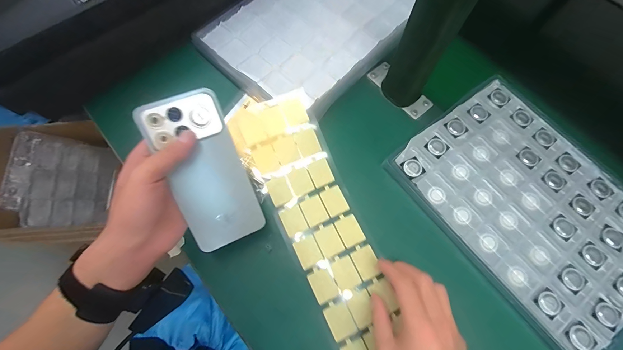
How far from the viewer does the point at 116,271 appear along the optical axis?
0.244 m

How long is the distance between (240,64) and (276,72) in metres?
0.054

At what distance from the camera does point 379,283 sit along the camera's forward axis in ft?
1.067

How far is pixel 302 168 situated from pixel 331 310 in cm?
17.0

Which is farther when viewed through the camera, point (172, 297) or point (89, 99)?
point (89, 99)

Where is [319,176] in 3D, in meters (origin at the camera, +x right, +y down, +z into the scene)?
(0.010, 0.002, 0.358)

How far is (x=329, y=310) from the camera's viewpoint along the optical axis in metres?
0.318

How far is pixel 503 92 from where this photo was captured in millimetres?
408

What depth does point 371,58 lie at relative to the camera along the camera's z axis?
1.314 ft

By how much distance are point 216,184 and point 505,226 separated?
13.68 inches

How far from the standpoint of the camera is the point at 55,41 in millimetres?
338

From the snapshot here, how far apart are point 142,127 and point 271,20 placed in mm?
276

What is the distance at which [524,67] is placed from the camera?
3.585 ft

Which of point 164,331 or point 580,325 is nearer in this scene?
point 580,325

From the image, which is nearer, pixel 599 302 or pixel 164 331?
pixel 599 302

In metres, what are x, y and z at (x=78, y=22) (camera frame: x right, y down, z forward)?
(-0.283, -0.186, 0.339)

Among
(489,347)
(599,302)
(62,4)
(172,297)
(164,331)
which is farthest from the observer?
(489,347)

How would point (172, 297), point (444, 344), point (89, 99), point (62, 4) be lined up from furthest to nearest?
point (89, 99) → point (62, 4) → point (172, 297) → point (444, 344)

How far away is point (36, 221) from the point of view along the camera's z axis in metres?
0.718

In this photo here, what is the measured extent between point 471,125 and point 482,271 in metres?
0.193

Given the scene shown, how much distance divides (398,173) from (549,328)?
23.3 centimetres

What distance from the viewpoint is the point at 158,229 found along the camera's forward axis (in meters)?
0.249

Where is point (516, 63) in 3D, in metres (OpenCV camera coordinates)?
(0.810, -0.441, 1.100)
